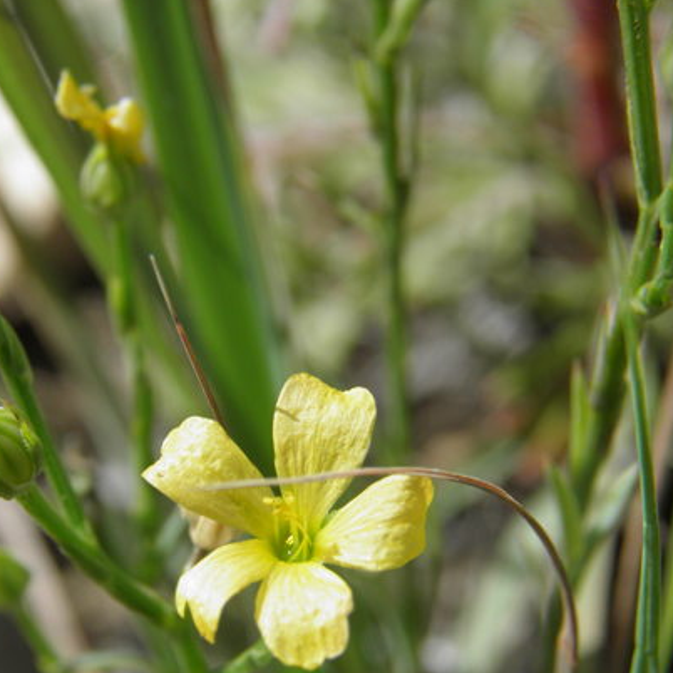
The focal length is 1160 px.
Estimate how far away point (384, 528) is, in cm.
6.8
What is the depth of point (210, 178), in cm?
11.5
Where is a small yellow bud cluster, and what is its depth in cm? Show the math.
Pixel: (109, 146)
Edges: (67, 71), (124, 206)
Apparent size = √((124 − 67)² + (206 − 71)²) = 147 px
Actual size ≈ 1.1 cm
Depth = focal length × actual size / apparent size = 1160 × 1.1 / 147 = 8.7 cm
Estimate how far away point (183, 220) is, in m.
0.12
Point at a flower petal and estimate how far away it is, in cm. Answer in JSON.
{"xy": [320, 439], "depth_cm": 7.4}
